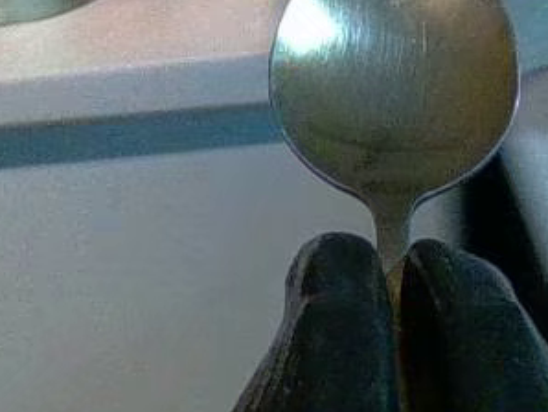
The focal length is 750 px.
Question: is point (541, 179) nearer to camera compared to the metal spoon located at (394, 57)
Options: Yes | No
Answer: No

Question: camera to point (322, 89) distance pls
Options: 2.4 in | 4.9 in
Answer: 4.9 in

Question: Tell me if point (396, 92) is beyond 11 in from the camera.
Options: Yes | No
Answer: No

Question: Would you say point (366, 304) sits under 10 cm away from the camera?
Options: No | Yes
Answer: Yes

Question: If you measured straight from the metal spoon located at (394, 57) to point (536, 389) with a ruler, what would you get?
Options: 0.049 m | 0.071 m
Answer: 0.071 m

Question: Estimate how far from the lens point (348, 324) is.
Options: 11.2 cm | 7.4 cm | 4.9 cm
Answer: 7.4 cm

